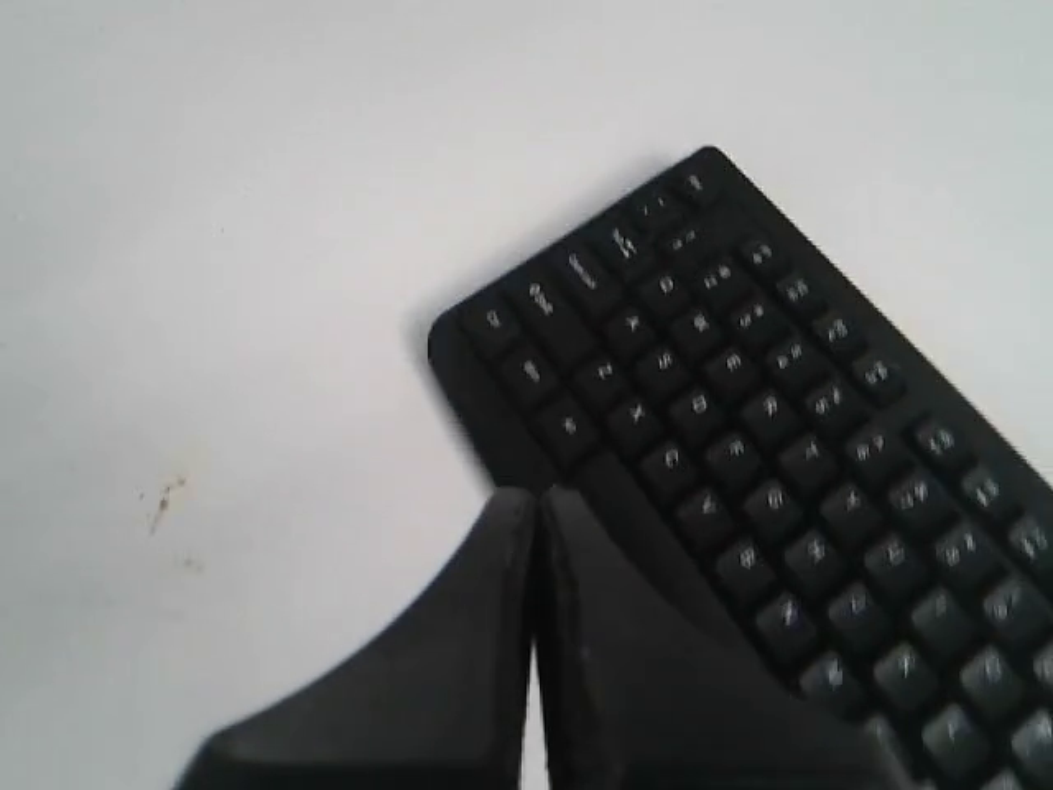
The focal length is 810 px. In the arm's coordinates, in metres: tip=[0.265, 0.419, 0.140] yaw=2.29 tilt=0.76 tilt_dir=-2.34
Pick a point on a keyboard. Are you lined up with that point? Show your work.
Keyboard: pixel (757, 428)
Spot straight below the gripper: (554, 654)
Gap right in the picture ≈ 0.068 m
Gap up in the picture ≈ 0.070 m
Picture right, in the arm's axes = (cos(yaw), sin(yaw)) = (cos(2.29), sin(2.29)) = (-0.659, 0.752)
Picture up, in the arm's axes = (-sin(yaw), cos(yaw)) = (-0.752, -0.659)
Move = gap right * picture right + gap up * picture up = 0.068 * (-0.659, 0.752) + 0.070 * (-0.752, -0.659) = (-0.097, 0.005) m
Target = tip + move = (0.265, 0.419) + (-0.097, 0.005) = (0.168, 0.424) m
Distance to move = sqrt((-0.097)^2 + 0.005^2) = 0.097 m
Lined up (within 0.02 m)? 0.097 >= 0.02, so no
